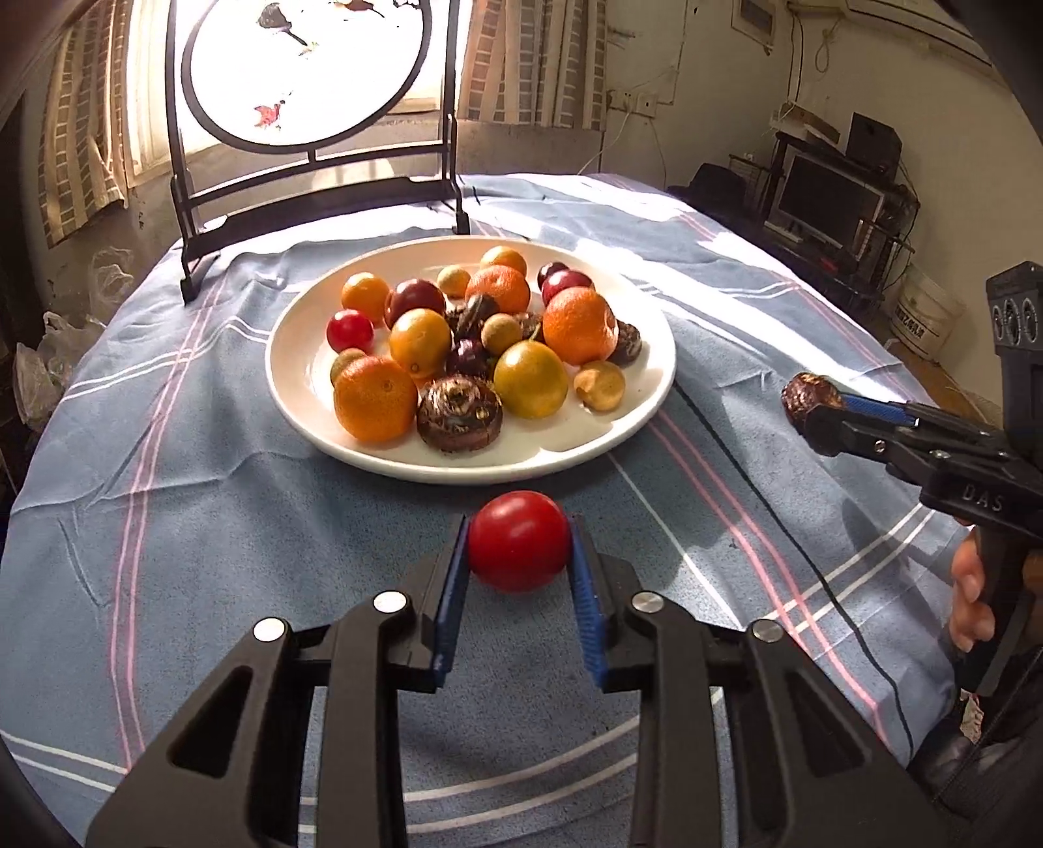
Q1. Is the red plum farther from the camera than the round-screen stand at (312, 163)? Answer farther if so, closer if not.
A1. closer

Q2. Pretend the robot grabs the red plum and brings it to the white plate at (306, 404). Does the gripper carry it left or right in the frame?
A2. left

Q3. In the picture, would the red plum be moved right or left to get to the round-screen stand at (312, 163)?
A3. left

